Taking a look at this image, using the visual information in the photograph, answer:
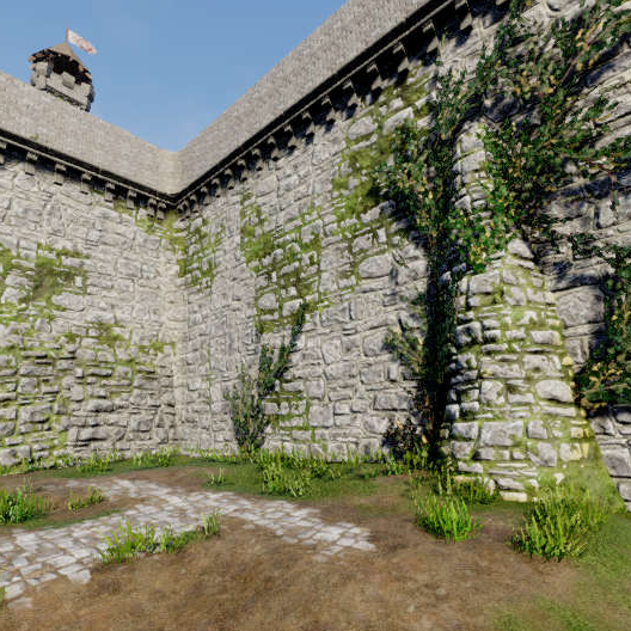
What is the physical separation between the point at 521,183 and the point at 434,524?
25.5ft

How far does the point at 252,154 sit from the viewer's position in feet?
55.2

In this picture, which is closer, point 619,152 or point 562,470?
point 562,470

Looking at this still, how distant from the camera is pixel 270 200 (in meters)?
16.1

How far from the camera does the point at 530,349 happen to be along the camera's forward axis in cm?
787

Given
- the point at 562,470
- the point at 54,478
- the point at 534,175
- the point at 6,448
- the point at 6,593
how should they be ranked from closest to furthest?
the point at 6,593 → the point at 562,470 → the point at 534,175 → the point at 54,478 → the point at 6,448

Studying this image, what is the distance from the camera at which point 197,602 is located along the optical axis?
484 centimetres

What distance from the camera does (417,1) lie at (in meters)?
11.8

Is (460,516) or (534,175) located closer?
(460,516)

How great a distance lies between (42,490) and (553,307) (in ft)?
44.0

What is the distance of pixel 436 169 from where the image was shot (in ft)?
36.3

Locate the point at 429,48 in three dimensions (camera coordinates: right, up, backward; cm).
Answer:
(344, 792, -1165)

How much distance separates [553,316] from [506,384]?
6.42 feet

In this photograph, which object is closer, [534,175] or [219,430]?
[534,175]

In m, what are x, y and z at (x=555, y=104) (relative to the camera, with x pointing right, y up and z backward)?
(5.49, 4.79, -8.73)

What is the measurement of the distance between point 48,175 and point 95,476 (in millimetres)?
13038

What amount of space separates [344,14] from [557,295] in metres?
12.3

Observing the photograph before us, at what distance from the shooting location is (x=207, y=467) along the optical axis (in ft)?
39.4

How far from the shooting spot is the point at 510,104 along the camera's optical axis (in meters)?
9.87

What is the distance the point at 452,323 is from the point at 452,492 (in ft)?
12.3

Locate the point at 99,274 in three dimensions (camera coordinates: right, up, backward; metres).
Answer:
(-9.72, 1.81, -17.89)

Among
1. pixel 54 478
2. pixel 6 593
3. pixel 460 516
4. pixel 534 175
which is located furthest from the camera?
pixel 54 478

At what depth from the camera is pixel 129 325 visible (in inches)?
723
